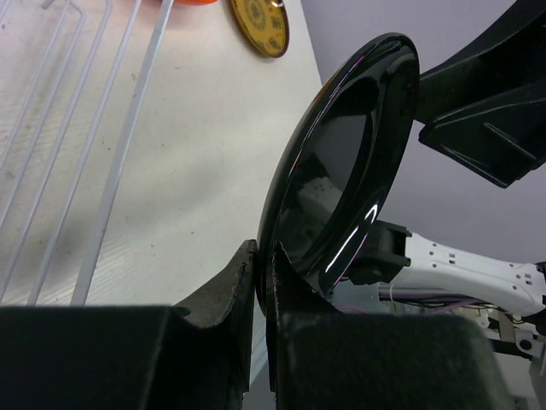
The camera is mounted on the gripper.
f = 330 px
What's the range from the camera to the small yellow disc at [260, 26]?
[A] 0.508 metres
[B] 0.214 metres
[C] 0.329 metres
[A] 0.508 metres

Could you estimate how far point [222, 313] is from the camera?
[A] 0.073 metres
[B] 0.137 metres
[C] 0.257 metres
[D] 0.039 metres
[A] 0.073 metres

Taking depth into account, what's the distance between point [324, 219] and the small yellow disc at [260, 26]?
[A] 0.650 metres
[B] 0.420 metres
[C] 1.006 metres
[D] 1.557 metres
[B] 0.420 metres

Report the point-to-point distance between point [496, 307] and point [15, 139].
[A] 0.308 metres
[B] 0.602 metres
[B] 0.602 metres

